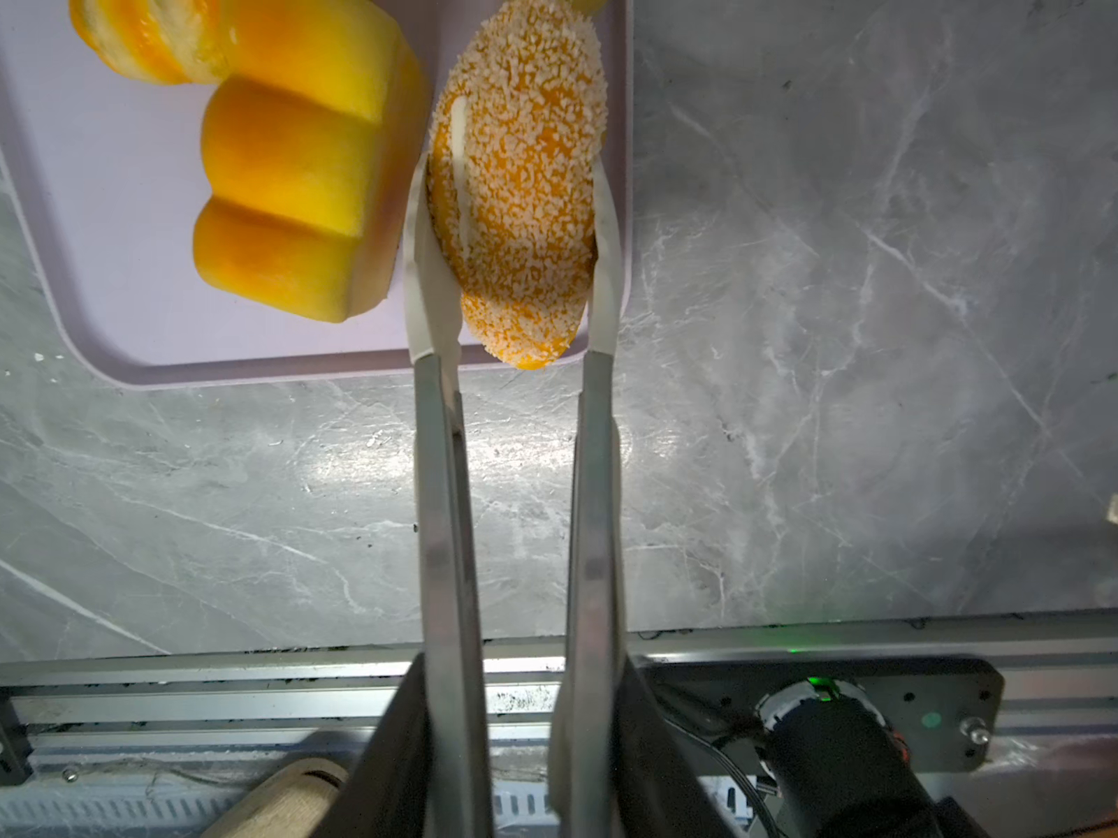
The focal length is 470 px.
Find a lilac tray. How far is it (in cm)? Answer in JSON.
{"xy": [92, 135], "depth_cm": 20.7}
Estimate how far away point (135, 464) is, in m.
0.258
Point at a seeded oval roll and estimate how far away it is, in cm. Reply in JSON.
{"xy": [520, 109], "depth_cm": 13.4}
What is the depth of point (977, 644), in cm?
26.2
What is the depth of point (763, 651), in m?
0.270
